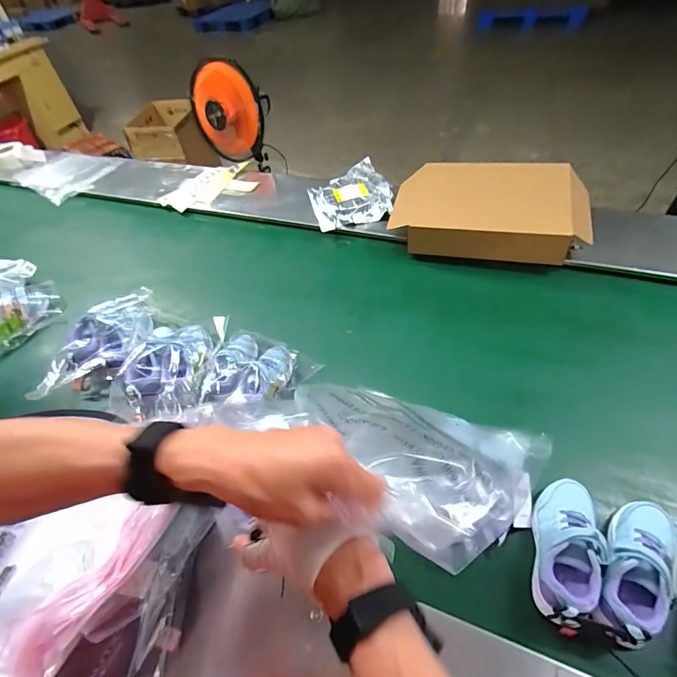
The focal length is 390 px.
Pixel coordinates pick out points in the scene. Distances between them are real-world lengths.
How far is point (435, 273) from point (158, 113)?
1.971m

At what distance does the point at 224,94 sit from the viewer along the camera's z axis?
124.0 centimetres

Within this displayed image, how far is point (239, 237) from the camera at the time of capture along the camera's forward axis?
3.680 ft

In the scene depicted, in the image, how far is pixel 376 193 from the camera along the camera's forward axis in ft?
3.482

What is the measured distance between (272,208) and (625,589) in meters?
1.105

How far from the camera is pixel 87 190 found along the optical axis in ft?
4.428

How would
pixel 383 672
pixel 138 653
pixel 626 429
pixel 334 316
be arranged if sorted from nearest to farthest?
pixel 383 672 < pixel 138 653 < pixel 626 429 < pixel 334 316

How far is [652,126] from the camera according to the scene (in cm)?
171.8

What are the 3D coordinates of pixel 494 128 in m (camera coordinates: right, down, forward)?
(0.882, -1.182, 2.187)

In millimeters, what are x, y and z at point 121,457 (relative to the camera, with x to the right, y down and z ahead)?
(-148, 82, 265)

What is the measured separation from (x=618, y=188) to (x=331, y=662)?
7.197 ft

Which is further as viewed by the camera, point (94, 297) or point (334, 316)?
point (94, 297)

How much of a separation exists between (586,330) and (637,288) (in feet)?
0.540

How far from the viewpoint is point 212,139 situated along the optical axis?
4.590 feet

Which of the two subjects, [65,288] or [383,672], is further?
[65,288]

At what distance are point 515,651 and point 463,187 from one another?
0.831m

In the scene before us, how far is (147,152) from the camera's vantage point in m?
2.003

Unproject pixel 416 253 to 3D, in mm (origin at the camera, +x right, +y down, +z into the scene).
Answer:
(188, -205, 938)

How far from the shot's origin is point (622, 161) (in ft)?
5.894

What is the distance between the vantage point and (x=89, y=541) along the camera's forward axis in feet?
1.797

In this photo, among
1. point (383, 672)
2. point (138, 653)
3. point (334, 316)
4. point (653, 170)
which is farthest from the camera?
point (653, 170)

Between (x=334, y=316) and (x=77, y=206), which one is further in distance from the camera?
(x=77, y=206)

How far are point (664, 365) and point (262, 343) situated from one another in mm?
744
